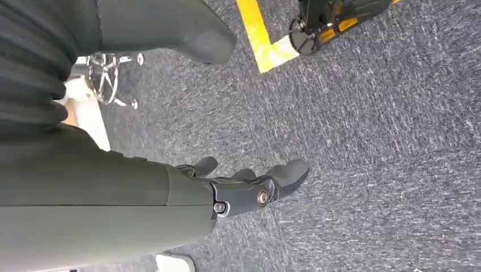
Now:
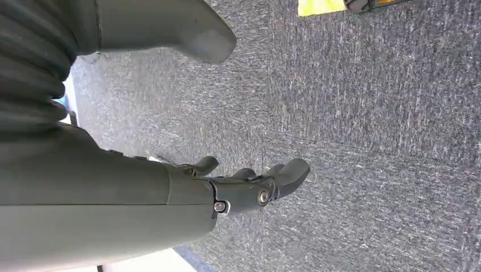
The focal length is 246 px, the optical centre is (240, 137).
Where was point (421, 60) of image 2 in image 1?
[379, 72]
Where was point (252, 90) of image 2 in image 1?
[242, 150]
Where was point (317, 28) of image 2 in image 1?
[281, 76]
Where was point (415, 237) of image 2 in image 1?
[464, 239]
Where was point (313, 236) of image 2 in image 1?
out of view
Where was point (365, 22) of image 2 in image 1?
[319, 59]
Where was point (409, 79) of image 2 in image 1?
[377, 90]
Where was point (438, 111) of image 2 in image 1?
[416, 107]
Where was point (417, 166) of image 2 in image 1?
[425, 163]
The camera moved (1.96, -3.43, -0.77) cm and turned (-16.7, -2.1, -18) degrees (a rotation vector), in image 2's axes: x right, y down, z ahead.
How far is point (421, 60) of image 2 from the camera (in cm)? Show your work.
In image 1: (379, 72)
Lens distortion: small
With the camera's turn undone = (379, 72) rotated by (16.7, 2.1, 18) degrees = (433, 42)
Shift in y = 42 - 60 = -18 px
Pixels from centre = 42 - 137 = -95 px
Depth = (focal length * move down - pixels from centre * move ahead) / shift = (246 * (-3.43) - (-95) * (-0.77)) / (-18) = (-843.78 - 73.15) / (-18) = -916.93 / (-18) = 50.9 cm
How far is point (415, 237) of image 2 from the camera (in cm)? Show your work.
In image 1: (464, 239)
Lens distortion: small
With the camera's turn undone = (464, 239) rotated by (16.7, 2.1, 18) degrees = (426, 224)
Shift in y = 224 - 237 = -13 px
Pixels from centre = 224 - 137 = 87 px
Depth = (focal length * move down - pixels from centre * move ahead) / shift = (246 * (-3.43) - 87 * (-0.77)) / (-13) = (-843.78 - (-66.99)) / (-13) = -776.79 / (-13) = 59.8 cm
